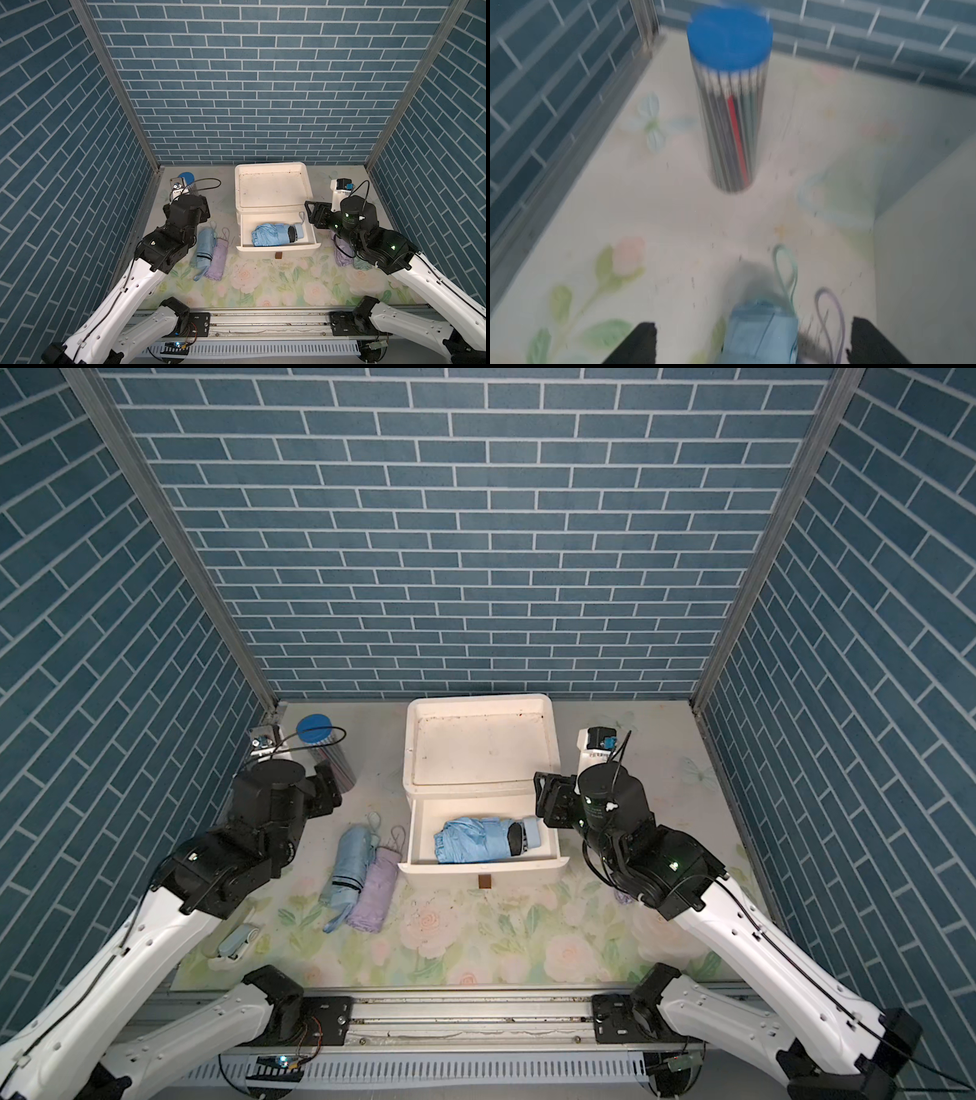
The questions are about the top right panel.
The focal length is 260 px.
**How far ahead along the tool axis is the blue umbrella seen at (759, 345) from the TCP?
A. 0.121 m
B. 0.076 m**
B.

